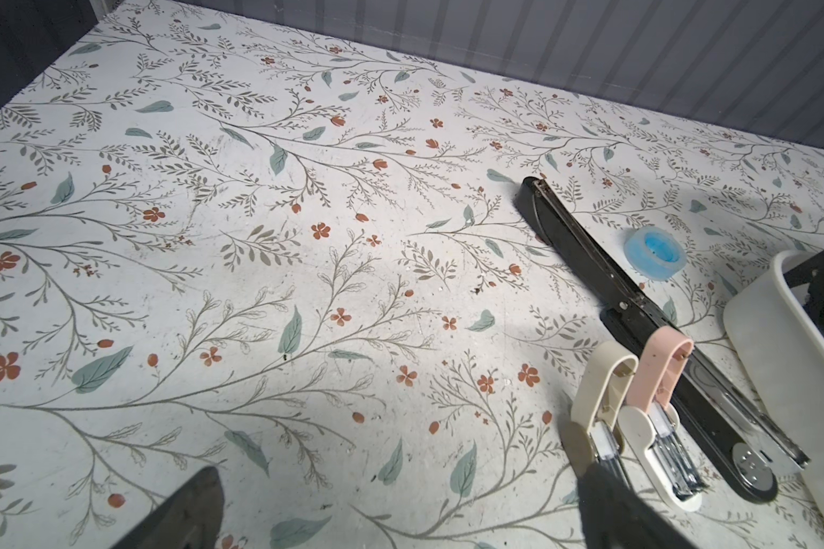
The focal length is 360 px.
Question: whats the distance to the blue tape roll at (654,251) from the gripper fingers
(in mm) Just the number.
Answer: 389

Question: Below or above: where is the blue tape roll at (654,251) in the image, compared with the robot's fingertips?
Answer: above

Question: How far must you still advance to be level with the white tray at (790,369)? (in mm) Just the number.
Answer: 151

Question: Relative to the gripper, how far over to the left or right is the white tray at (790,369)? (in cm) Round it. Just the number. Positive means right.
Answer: 30

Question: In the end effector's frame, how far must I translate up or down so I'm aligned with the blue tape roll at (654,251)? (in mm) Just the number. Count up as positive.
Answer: -54

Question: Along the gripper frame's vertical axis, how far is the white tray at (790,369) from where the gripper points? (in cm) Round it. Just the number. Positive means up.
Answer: -9

